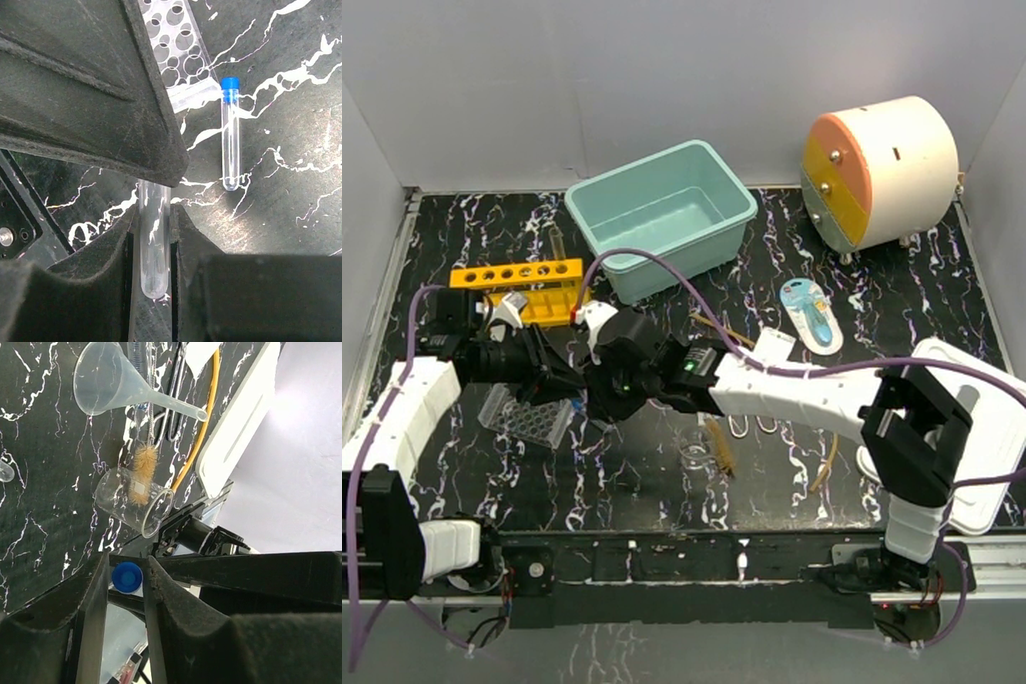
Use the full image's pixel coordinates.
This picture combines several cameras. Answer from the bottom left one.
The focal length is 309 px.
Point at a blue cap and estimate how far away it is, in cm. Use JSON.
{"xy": [127, 576], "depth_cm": 13.4}
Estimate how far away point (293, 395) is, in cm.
70.3
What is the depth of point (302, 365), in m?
0.674
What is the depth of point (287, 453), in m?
0.749
